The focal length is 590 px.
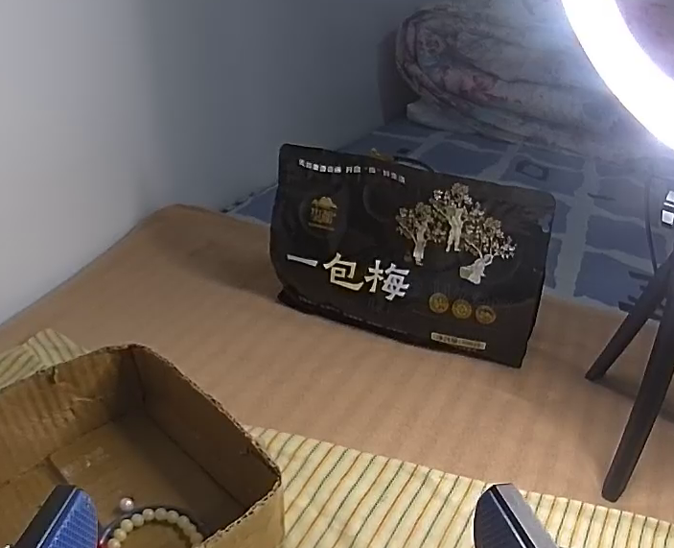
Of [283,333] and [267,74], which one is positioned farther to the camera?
[267,74]

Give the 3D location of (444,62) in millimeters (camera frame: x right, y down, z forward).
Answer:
(210, -408, 1075)

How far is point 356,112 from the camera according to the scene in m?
1.093

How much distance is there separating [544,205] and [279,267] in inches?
9.19

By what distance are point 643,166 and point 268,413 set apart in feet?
3.002

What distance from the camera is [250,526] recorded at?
0.874 feet

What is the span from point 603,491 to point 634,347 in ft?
0.613

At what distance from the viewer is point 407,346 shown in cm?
49.3

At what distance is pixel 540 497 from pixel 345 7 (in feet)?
2.885

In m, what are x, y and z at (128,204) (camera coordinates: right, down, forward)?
(-0.235, -0.082, 0.641)

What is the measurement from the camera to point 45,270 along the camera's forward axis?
55.3 cm

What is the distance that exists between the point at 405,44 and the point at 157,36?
1.968 ft

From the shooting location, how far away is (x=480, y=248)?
1.470 ft

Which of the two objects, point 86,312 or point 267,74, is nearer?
point 86,312

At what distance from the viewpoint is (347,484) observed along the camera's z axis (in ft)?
1.164

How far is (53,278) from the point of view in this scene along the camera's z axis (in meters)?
0.563

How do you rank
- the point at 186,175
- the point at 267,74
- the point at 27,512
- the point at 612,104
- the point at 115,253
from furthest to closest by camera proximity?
the point at 612,104
the point at 267,74
the point at 186,175
the point at 115,253
the point at 27,512

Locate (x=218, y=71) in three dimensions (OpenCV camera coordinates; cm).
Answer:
(-14.9, -26.4, 72.1)

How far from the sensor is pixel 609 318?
1.761 ft

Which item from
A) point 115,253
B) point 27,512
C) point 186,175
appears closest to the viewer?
point 27,512

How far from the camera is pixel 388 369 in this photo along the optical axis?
0.466 m

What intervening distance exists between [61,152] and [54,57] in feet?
0.323
